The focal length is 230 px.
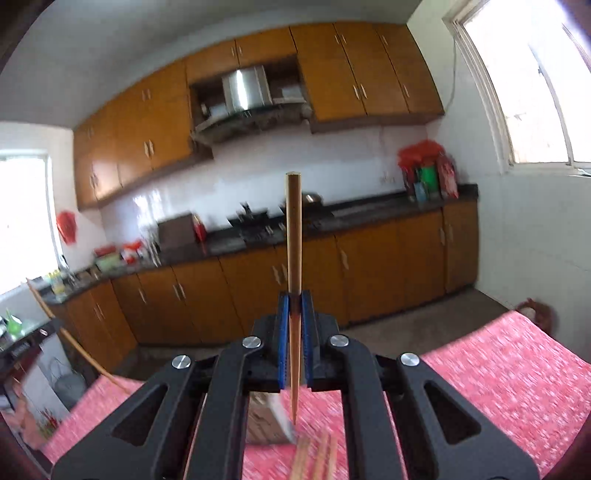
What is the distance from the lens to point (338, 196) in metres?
1.94

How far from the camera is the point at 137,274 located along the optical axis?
1497 mm

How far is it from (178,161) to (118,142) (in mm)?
745

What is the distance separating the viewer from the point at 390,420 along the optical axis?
0.04 metres

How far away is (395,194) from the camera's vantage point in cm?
190.2

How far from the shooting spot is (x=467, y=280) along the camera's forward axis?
57.23 inches

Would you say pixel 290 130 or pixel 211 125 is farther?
pixel 290 130

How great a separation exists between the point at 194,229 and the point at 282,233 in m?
0.94

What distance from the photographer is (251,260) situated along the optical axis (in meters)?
1.44

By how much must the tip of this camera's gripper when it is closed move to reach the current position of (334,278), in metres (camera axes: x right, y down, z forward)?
(0.256, 0.213, 1.332)

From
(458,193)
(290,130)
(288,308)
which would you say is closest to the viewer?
(288,308)

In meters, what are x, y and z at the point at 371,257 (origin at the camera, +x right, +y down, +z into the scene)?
(0.495, 0.112, 1.426)

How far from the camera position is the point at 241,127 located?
5.139ft

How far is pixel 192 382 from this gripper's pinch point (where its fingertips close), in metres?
0.08

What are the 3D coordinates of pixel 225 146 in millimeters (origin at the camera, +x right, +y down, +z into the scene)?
(-630, -844, 1871)

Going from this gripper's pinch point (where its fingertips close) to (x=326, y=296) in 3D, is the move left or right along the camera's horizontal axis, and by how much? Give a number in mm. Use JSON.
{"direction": "right", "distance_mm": 212}

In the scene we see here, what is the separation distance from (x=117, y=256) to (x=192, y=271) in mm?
1279

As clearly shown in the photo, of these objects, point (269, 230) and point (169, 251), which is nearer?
point (269, 230)

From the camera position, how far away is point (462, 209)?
52.55 inches

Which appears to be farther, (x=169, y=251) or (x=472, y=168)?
(x=169, y=251)

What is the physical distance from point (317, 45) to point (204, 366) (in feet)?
6.70

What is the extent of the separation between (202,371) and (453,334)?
160.7cm

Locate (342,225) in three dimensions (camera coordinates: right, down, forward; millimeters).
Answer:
(302, -94, 1416)

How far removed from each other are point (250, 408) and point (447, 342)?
1383 mm

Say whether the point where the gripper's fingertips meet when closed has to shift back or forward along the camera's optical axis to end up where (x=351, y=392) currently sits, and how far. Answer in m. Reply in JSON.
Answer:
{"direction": "back", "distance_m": 0.076}

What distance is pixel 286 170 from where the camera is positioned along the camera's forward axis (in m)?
1.91

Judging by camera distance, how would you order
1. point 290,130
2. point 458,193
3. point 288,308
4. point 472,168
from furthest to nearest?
point 290,130, point 458,193, point 472,168, point 288,308
